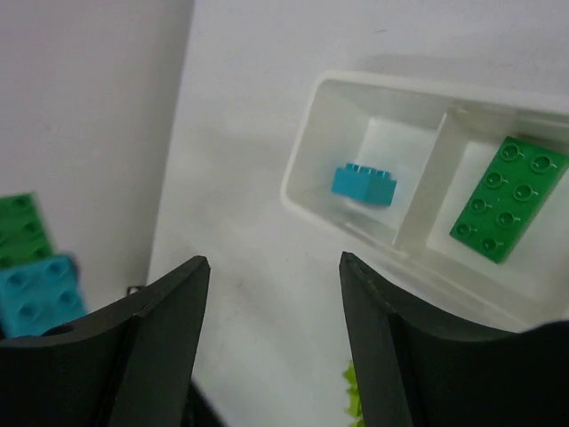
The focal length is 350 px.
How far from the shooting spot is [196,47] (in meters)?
0.57

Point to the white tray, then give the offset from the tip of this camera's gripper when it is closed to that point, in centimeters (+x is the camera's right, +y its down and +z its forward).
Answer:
(308, 168), offset (2.1, -5.4, 11.2)

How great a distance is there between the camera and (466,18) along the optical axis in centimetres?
23.0

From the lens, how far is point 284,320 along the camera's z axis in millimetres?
345

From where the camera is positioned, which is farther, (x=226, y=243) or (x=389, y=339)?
(x=226, y=243)

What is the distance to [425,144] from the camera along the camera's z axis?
9.48 inches

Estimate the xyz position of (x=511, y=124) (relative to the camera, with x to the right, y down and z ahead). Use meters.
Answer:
(0.111, -0.045, 0.171)

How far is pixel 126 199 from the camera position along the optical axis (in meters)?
0.64

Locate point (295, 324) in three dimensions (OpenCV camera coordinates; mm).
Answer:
(9, 102, 332)

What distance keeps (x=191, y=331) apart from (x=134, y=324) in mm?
44

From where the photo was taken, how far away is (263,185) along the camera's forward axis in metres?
0.39

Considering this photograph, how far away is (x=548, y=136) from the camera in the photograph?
0.17 m

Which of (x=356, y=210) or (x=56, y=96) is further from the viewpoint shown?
(x=56, y=96)

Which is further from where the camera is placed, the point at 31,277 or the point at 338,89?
the point at 338,89

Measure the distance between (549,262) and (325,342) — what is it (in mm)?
179

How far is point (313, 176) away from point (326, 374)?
167 millimetres

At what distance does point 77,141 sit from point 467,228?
0.59 metres

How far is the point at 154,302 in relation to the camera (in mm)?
92
